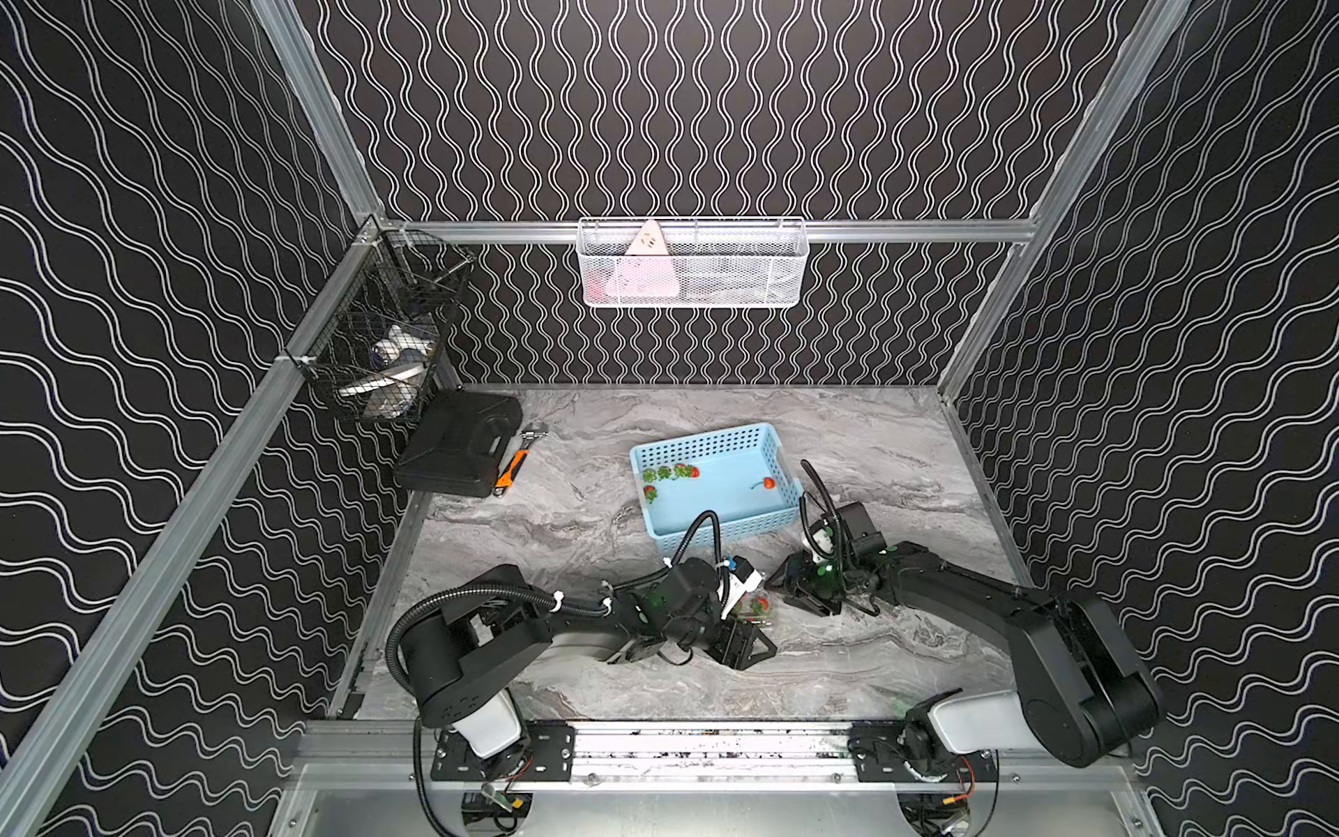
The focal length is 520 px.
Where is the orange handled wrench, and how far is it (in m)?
(531, 432), 1.125 m
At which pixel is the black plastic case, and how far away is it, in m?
(458, 443), 1.051 m
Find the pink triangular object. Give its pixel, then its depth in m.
(647, 269), 0.875 m
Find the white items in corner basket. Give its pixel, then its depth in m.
(402, 358), 0.882 m
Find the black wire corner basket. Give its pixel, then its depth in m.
(388, 311), 1.020 m
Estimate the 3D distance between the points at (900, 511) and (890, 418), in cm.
25.0
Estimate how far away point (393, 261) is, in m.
0.963
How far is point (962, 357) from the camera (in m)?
1.166
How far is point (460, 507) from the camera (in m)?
1.019
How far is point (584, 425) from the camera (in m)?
1.141
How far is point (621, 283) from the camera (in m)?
0.902
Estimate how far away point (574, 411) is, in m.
1.176
